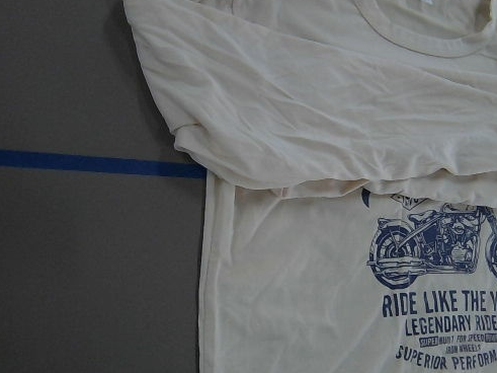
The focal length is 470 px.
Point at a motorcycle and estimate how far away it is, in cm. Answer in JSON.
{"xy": [437, 241], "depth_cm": 39.4}
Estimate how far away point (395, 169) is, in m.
0.378
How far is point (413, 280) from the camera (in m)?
0.376
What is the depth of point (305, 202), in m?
0.351
